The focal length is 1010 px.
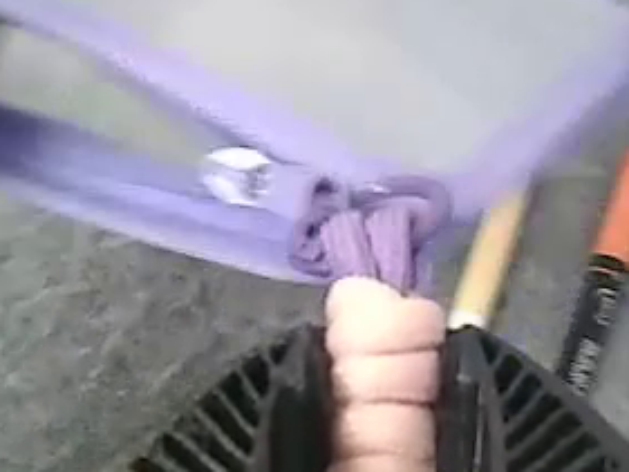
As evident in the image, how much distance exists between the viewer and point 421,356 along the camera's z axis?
13.2 centimetres

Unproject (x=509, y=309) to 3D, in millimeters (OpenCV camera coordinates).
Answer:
(60, 23, 309)

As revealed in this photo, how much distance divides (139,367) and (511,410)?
21.0 centimetres

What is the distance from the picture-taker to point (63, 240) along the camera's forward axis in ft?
1.072

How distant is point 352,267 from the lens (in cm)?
13.8

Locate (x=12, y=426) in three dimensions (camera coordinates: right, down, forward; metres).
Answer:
(-0.085, 0.054, 0.308)

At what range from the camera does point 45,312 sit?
31.9cm

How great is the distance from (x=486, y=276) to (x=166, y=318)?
9.8 centimetres

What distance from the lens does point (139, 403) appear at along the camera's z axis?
307 mm

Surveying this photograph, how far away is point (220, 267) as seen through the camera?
0.320 meters

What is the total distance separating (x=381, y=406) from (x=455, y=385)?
0.036 feet

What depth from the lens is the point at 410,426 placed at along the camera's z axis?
12.9 centimetres

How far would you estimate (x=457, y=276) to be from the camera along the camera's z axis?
31.3cm

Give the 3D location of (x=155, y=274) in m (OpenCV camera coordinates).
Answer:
(-0.048, 0.011, 0.321)

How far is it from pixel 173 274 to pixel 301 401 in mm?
204

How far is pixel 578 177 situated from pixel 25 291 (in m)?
0.176

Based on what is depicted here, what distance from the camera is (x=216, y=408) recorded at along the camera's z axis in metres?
0.115
